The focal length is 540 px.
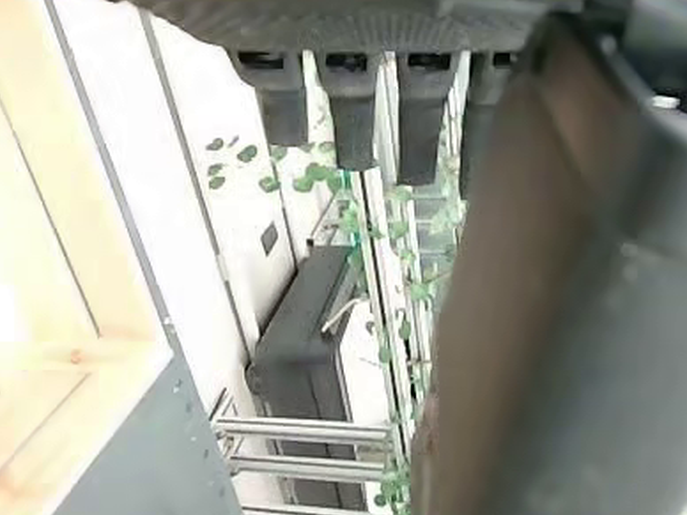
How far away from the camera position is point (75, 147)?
425 millimetres

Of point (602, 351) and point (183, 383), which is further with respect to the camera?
point (183, 383)

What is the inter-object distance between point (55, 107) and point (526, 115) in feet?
1.397

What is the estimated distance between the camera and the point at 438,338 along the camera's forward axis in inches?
3.71

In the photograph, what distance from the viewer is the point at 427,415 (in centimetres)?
9.9

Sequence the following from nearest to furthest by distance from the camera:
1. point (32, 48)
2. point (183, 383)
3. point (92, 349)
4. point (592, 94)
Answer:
point (592, 94)
point (32, 48)
point (92, 349)
point (183, 383)

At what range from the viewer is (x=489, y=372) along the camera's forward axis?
77 mm

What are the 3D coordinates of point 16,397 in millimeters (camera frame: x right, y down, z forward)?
(-281, 119, 503)

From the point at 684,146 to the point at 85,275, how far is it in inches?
19.76

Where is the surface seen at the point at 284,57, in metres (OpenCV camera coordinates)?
(-0.012, -0.042, 0.112)

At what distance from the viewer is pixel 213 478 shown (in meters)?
0.893

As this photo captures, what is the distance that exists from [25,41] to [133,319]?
0.240 m

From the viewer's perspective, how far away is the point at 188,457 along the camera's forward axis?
83.4 cm

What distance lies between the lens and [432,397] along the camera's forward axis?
3.73 inches

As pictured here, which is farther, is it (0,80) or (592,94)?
(0,80)

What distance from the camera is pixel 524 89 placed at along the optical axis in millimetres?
68

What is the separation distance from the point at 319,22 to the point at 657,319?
2.18 inches

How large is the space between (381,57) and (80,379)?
0.484m

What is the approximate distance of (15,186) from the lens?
1.469 feet

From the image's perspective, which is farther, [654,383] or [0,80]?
[0,80]

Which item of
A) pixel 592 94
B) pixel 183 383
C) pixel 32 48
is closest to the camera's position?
pixel 592 94

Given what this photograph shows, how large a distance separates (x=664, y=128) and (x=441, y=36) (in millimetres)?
37

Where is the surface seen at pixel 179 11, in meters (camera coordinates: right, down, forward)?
(-0.019, -0.030, 0.065)
